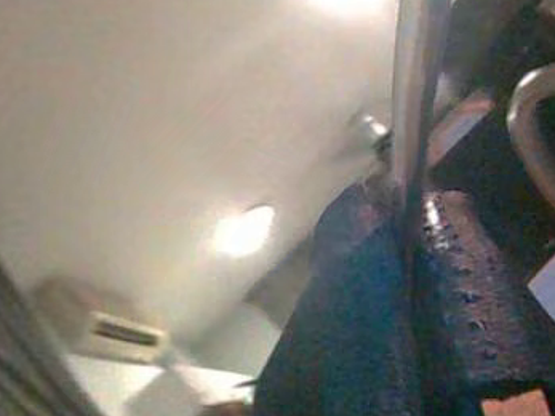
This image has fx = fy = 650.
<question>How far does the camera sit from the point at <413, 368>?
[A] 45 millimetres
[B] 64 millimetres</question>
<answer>B</answer>
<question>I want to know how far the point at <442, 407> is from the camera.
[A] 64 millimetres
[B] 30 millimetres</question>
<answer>A</answer>
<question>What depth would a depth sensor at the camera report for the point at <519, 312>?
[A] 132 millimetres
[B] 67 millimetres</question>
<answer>B</answer>
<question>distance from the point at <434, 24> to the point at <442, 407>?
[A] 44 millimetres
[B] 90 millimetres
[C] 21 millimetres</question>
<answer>A</answer>
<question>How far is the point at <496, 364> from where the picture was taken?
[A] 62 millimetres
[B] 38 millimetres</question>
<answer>A</answer>
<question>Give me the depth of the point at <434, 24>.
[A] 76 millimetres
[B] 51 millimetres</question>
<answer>A</answer>
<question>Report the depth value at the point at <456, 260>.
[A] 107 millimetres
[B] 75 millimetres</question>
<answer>B</answer>
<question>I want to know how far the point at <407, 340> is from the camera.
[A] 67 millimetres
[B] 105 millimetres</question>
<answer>A</answer>
